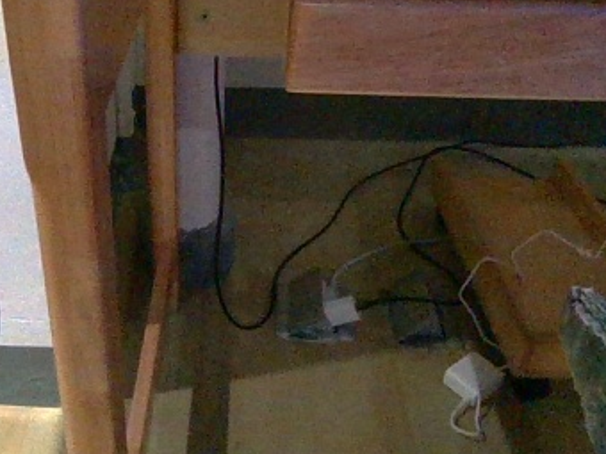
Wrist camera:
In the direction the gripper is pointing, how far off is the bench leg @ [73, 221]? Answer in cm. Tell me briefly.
25.8 cm.

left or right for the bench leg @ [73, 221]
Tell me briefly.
It's left for the bench leg @ [73, 221].

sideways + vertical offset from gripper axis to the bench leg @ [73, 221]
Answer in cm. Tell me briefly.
Go 8.9 cm to the left and 16.5 cm down.

